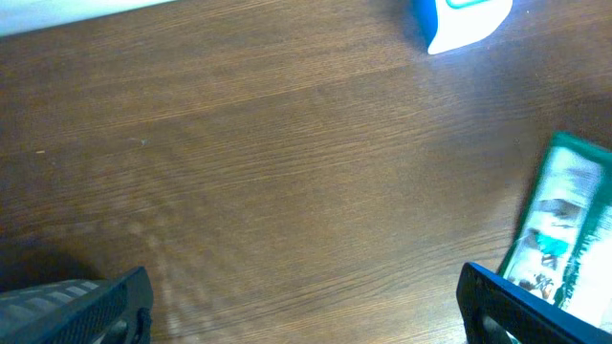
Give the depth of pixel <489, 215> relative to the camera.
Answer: Pixel <489, 215> has a depth from the camera of 394 millimetres.
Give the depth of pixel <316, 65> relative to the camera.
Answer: Pixel <316, 65> has a depth from the camera of 400 millimetres.
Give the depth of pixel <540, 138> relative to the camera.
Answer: Pixel <540, 138> has a depth from the camera of 402 millimetres.
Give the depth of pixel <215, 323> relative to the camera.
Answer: Pixel <215, 323> has a depth from the camera of 377 millimetres.
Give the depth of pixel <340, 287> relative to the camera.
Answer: Pixel <340, 287> has a depth from the camera of 384 millimetres.
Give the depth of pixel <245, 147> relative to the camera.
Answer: Pixel <245, 147> has a depth from the camera of 392 millimetres.
